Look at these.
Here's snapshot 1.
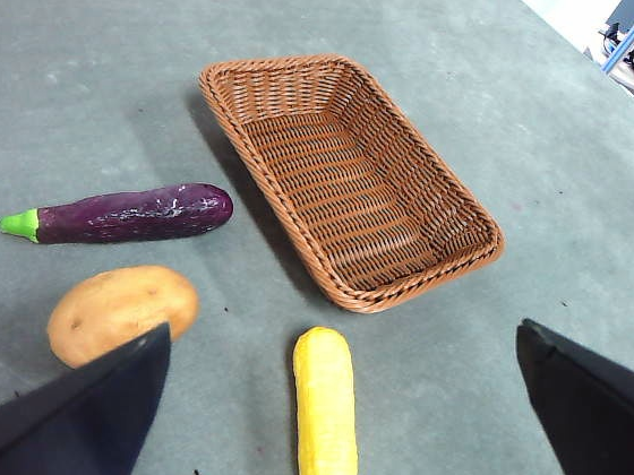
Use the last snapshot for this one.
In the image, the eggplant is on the left.
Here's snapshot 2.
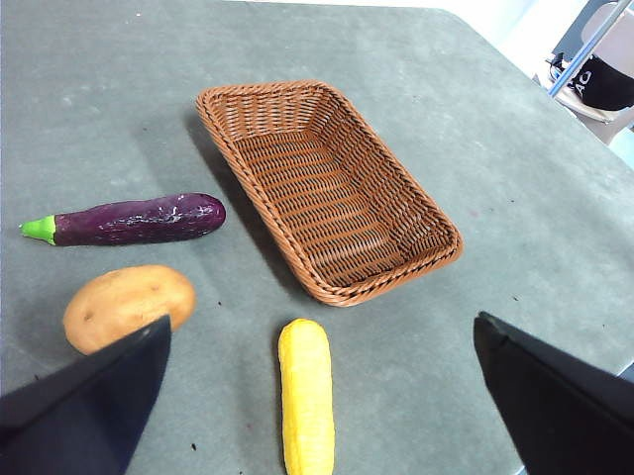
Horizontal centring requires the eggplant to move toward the right.
